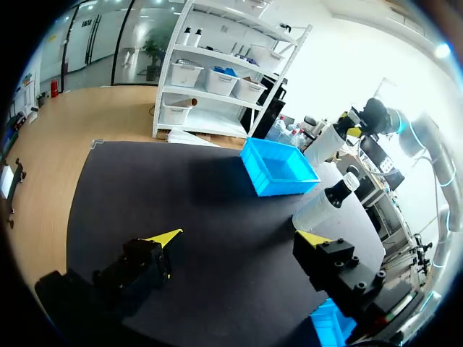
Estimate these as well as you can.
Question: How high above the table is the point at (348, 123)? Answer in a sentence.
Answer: The point at (348, 123) is 28 cm above the table.

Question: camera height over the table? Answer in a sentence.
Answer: The lens's height over the table is 28 cm.

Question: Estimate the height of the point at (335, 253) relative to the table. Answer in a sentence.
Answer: Measured up from the table, the point at (335, 253) is at 23 cm.

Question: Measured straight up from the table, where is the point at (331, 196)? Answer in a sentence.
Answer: The point at (331, 196) is 14 cm above the table.

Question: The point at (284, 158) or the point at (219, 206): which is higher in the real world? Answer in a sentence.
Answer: Of the point at (284, 158) and the point at (219, 206), the point at (284, 158) is higher.

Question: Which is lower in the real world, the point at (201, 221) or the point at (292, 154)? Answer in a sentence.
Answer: Of the point at (201, 221) and the point at (292, 154), the point at (201, 221) is lower.

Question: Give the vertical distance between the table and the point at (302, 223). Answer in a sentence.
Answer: Measured up from the table, the point at (302, 223) is at 3 cm.

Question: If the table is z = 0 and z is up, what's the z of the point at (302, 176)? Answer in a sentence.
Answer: Measured up from the table, the point at (302, 176) is at 3 cm.

